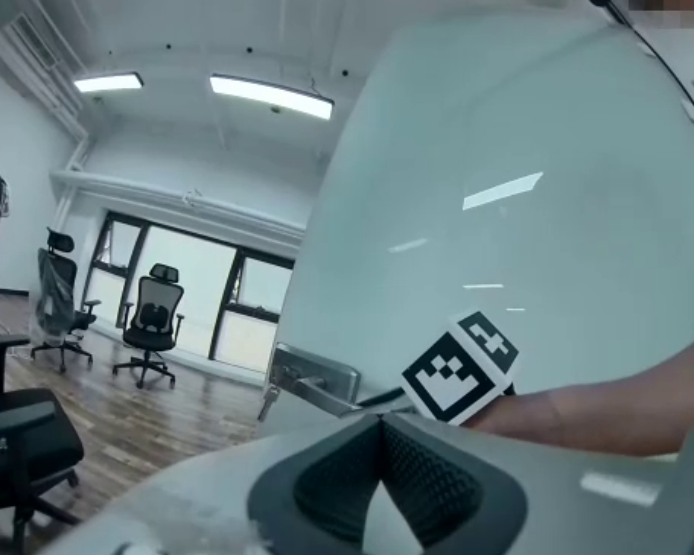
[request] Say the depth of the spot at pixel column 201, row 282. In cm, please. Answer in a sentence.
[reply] The distance between the lens and the spot at pixel column 201, row 282 is 299.7 cm.
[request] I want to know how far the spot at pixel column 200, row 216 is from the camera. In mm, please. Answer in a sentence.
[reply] In camera coordinates, the spot at pixel column 200, row 216 has a depth of 2865 mm.
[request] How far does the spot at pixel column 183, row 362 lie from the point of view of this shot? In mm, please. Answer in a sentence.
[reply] The distance from the camera to the spot at pixel column 183, row 362 is 2614 mm.
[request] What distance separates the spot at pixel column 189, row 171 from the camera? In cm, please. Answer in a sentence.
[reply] From where the picture was taken, the spot at pixel column 189, row 171 is about 280.7 cm away.
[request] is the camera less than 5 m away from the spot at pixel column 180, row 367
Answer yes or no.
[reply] Yes
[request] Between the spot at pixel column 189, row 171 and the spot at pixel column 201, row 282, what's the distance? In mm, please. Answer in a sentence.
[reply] In the real scene, the spot at pixel column 189, row 171 and the spot at pixel column 201, row 282 are separated by 1573 mm, point to point.
